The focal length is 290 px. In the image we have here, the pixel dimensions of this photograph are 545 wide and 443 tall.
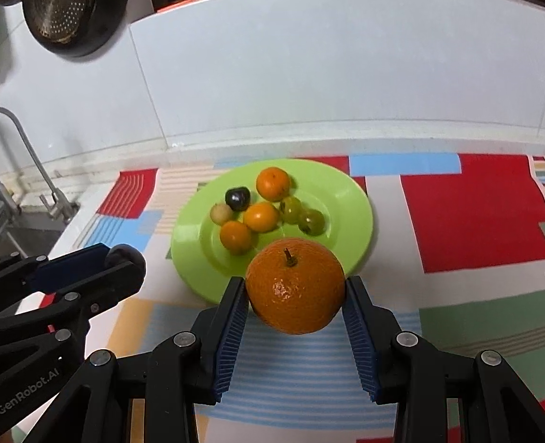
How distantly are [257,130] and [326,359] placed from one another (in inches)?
11.89

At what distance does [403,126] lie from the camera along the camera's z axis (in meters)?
0.348

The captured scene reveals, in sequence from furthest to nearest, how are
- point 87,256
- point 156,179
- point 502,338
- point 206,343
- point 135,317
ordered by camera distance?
point 156,179 → point 135,317 → point 502,338 → point 87,256 → point 206,343

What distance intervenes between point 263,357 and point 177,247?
0.494 ft

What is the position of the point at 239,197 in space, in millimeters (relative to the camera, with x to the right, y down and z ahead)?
(-38, -27, 336)

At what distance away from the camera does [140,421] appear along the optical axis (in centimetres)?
19.0

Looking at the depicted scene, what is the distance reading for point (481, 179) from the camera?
1.018ft

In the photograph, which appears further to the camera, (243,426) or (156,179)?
(156,179)

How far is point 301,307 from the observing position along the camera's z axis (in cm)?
10.4

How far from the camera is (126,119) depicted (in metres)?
0.406

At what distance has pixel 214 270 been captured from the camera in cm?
28.6

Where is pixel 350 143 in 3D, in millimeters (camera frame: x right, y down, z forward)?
(102, -102, 366)

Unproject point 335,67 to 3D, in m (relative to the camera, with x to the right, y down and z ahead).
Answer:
(0.073, -0.185, 0.311)

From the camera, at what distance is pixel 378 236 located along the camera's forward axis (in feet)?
0.959

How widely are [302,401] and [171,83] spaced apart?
0.398 m

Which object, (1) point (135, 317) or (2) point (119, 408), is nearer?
(2) point (119, 408)

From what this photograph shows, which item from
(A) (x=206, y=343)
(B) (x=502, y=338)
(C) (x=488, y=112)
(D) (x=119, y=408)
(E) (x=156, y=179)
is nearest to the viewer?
(D) (x=119, y=408)

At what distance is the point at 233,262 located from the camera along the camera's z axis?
0.972 ft

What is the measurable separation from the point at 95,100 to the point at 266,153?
300 millimetres

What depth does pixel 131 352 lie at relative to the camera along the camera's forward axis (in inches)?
9.46

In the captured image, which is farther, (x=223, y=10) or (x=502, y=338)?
(x=223, y=10)

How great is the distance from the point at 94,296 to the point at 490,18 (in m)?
0.452

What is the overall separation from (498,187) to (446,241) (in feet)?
0.434
